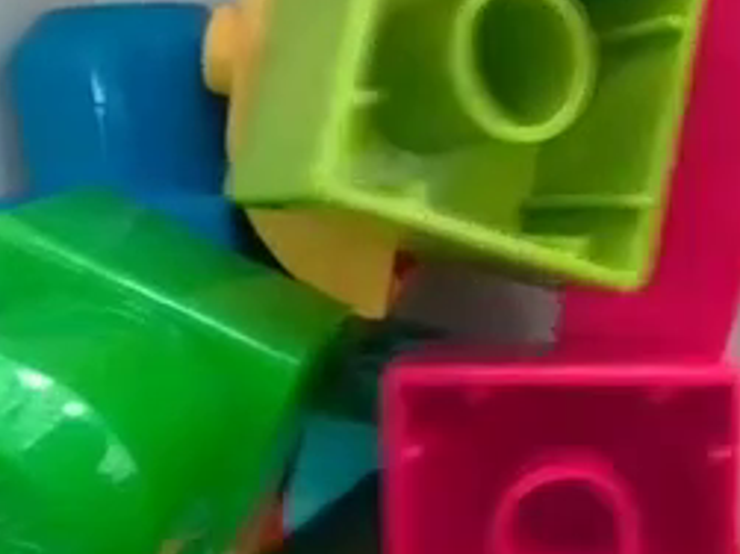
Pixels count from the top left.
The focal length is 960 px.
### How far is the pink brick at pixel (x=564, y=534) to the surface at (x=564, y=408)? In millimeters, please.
approximately 12 mm

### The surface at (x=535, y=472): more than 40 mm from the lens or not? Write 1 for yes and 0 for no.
1

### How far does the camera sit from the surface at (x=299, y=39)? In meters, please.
approximately 0.081 m

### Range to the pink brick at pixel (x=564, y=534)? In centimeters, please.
approximately 8.9 cm

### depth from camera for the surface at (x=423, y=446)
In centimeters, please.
approximately 8.9 cm

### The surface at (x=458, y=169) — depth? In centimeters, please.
approximately 8.8 cm

